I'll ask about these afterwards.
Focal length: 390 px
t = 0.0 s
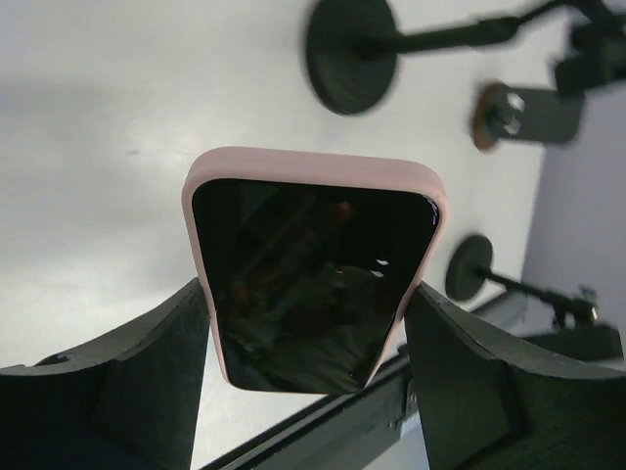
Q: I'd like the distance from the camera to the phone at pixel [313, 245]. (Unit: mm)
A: The range from the camera to the phone at pixel [313, 245] is 117 millimeters.
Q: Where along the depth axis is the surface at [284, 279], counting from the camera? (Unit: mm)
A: The camera depth at the surface at [284, 279] is 129 millimeters.
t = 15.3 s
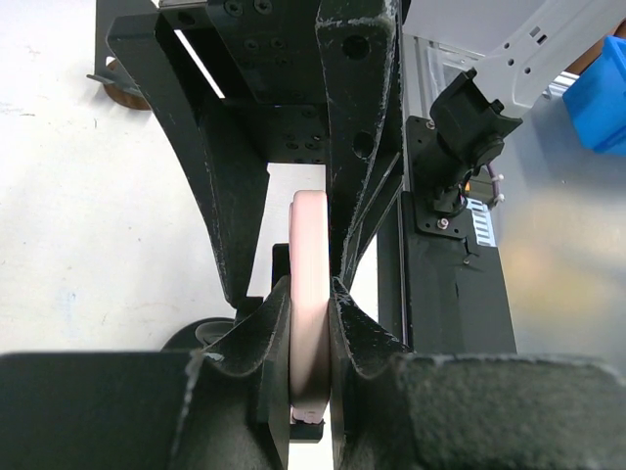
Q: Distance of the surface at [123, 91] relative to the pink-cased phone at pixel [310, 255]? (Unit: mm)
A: The Euclidean distance from the pink-cased phone at pixel [310, 255] to the surface at [123, 91] measures 433 millimeters.
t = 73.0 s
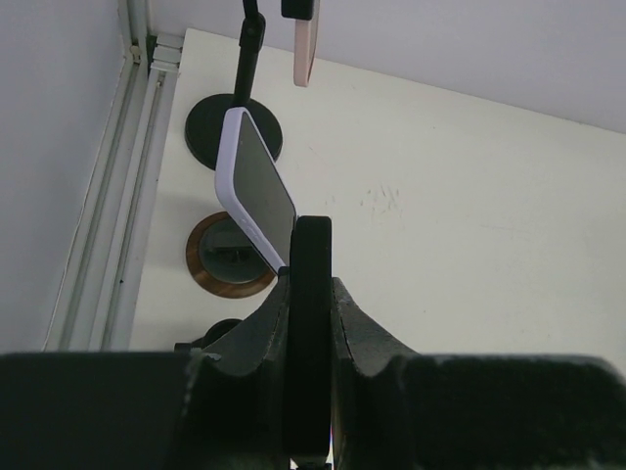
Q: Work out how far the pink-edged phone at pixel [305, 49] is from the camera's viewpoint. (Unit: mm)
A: From the viewpoint of this photo, the pink-edged phone at pixel [305, 49] is 295 millimeters away.
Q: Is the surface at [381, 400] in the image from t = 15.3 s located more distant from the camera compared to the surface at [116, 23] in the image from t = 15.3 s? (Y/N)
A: N
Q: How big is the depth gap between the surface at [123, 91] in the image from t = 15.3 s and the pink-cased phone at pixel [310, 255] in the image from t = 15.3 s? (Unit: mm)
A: The surface at [123, 91] in the image from t = 15.3 s sits deeper in the scene than the pink-cased phone at pixel [310, 255] in the image from t = 15.3 s, by 325 millimeters.
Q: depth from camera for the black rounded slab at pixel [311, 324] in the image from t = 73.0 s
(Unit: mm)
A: The range from the camera to the black rounded slab at pixel [311, 324] in the image from t = 73.0 s is 110 millimeters.
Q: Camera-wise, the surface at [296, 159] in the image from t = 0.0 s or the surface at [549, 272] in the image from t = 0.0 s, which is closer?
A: Looking at the surface at [296, 159] in the image from t = 0.0 s and the surface at [549, 272] in the image from t = 0.0 s, the camera sits closer to the surface at [296, 159] in the image from t = 0.0 s.
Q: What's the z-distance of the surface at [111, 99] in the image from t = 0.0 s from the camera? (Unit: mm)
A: The surface at [111, 99] in the image from t = 0.0 s is at a depth of 241 millimeters.
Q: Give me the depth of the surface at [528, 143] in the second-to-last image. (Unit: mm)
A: Relative to the camera, the surface at [528, 143] in the second-to-last image sits at a depth of 628 millimeters.
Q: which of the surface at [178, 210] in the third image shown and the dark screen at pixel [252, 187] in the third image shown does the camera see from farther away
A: Between the dark screen at pixel [252, 187] in the third image shown and the surface at [178, 210] in the third image shown, the one that lies farther from the camera is the surface at [178, 210] in the third image shown.
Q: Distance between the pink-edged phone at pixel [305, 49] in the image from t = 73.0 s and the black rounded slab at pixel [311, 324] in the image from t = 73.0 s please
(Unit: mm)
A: Taking depth into account, the pink-edged phone at pixel [305, 49] in the image from t = 73.0 s and the black rounded slab at pixel [311, 324] in the image from t = 73.0 s are 253 millimeters apart.
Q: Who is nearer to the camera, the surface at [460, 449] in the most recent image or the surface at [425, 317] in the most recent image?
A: Of the surface at [460, 449] in the most recent image and the surface at [425, 317] in the most recent image, the lower depth value goes to the surface at [460, 449] in the most recent image.
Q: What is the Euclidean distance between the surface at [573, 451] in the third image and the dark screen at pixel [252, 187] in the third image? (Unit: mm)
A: A string stretched from the surface at [573, 451] in the third image to the dark screen at pixel [252, 187] in the third image would measure 248 millimeters.
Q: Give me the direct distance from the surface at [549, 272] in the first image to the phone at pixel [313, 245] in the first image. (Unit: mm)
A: The distance separating the surface at [549, 272] in the first image and the phone at pixel [313, 245] in the first image is roughly 803 millimeters.
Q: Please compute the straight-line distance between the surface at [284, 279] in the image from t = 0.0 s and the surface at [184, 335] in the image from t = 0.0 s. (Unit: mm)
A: Going straight from the surface at [284, 279] in the image from t = 0.0 s to the surface at [184, 335] in the image from t = 0.0 s covers 37 millimeters.
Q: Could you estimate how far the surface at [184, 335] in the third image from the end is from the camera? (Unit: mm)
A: The range from the camera to the surface at [184, 335] in the third image from the end is 107 millimeters.
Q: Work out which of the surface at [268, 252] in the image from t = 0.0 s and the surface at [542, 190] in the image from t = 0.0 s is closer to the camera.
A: Depth-wise, of the surface at [268, 252] in the image from t = 0.0 s and the surface at [542, 190] in the image from t = 0.0 s, the nearer is the surface at [268, 252] in the image from t = 0.0 s.
